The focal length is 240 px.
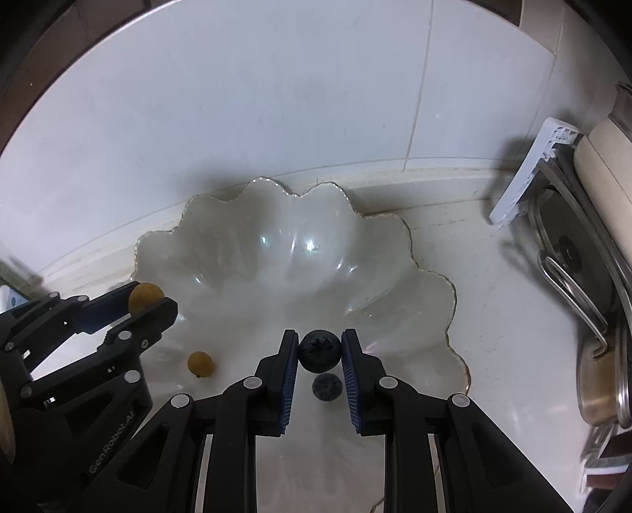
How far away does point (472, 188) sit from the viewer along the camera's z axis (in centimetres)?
25.9

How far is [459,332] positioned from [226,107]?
27.9cm

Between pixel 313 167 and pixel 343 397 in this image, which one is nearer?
pixel 343 397

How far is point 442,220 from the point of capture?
0.264 m

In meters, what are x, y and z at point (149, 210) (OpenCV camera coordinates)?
(-0.178, -0.064, 0.204)

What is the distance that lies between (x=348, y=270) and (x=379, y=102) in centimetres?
14.8

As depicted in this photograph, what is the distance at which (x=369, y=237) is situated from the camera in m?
0.189

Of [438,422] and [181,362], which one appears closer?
[438,422]

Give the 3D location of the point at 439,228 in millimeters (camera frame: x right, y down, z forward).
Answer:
(140, -50, 258)

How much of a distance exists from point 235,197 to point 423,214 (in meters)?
0.213

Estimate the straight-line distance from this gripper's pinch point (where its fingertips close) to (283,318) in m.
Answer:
0.088

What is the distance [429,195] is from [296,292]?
19.2cm

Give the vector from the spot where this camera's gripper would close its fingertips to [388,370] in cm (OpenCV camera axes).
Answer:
(5.1, 3.8, 3.8)

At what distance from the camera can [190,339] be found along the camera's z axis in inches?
7.84

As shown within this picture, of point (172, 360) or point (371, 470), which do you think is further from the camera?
point (172, 360)

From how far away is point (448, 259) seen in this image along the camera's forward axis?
0.239m

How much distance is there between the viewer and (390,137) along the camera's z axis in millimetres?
199

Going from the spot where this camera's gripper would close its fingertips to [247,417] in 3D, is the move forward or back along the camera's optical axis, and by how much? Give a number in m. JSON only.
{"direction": "back", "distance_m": 0.066}

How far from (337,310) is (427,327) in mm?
80

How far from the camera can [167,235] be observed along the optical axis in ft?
0.628

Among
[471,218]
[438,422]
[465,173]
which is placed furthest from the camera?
[471,218]

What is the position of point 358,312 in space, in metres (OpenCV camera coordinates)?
(0.032, 0.034, 0.198)

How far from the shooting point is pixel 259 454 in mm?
152

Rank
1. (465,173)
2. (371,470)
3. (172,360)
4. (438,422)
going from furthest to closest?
(465,173)
(172,360)
(371,470)
(438,422)

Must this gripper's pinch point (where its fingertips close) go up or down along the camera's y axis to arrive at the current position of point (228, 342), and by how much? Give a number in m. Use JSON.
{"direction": "down", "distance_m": 0.028}

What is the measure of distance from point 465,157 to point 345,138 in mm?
155

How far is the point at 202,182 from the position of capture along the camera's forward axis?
19.9 centimetres
